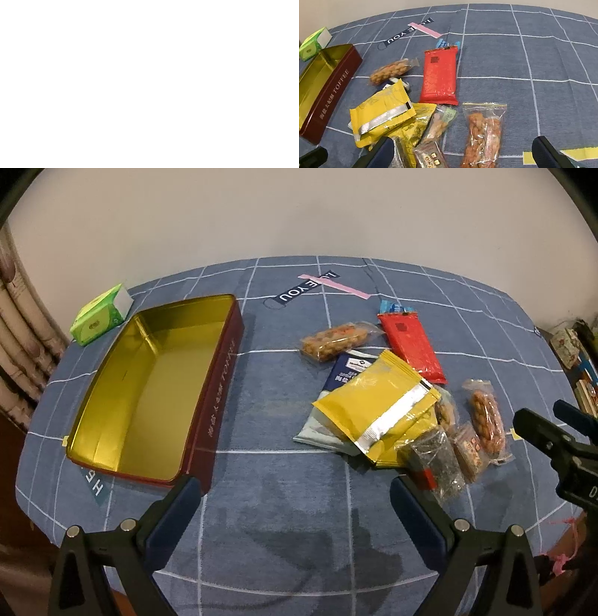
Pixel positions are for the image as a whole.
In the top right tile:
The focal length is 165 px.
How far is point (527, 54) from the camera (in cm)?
28.8
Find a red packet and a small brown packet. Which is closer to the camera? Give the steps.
Red packet: at (441, 76), depth ~ 25.2 cm
Small brown packet: at (433, 166), depth ~ 16.3 cm
Compare the depths: 16.3 < 25.2
Answer: small brown packet
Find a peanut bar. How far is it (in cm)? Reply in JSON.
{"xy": [391, 71], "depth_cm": 26.4}
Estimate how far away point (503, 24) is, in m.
0.357
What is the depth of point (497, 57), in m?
0.291
